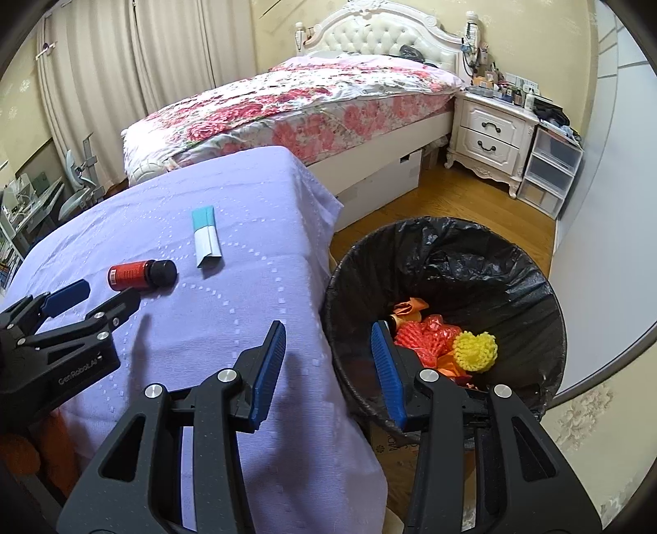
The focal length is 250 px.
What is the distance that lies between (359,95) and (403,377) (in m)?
0.91

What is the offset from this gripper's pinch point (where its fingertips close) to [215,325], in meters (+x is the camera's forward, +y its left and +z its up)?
(0.014, 0.072, -0.001)

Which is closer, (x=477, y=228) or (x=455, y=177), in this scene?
(x=477, y=228)

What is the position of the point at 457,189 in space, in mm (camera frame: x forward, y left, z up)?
(1336, -769, 450)

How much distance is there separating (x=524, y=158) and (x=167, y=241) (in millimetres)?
1669

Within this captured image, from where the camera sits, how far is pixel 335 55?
1.65 meters

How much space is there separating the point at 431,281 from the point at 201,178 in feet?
1.09

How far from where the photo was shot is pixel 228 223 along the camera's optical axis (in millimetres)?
211

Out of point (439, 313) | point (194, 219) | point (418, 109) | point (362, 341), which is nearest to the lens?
point (194, 219)

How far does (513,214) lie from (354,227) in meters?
0.97

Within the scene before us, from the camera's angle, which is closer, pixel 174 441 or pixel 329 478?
pixel 174 441

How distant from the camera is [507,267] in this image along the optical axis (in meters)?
0.27

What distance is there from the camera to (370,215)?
3.971 feet

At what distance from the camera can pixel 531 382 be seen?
178mm

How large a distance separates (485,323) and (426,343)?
0.09 meters

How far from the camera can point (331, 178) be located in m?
0.87

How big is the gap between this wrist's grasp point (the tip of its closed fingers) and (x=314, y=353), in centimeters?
1.5

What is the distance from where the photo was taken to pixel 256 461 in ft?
0.30

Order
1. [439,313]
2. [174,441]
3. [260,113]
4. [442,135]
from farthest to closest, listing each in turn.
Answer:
[442,135] > [260,113] > [439,313] > [174,441]

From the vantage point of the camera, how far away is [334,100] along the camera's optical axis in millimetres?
677

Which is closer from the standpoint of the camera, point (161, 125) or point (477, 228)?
point (477, 228)

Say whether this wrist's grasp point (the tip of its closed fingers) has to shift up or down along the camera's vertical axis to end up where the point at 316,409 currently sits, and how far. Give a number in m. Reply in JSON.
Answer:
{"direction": "down", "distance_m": 0.034}

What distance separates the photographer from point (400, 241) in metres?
0.31

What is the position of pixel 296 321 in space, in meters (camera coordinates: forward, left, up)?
(0.143, 0.019, -0.032)

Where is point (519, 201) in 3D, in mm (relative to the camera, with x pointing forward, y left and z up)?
(1247, -1211, 402)

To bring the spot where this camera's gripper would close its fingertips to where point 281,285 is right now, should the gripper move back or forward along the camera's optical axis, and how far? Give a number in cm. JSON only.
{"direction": "forward", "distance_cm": 3.1}

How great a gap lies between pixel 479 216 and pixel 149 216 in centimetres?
139.0
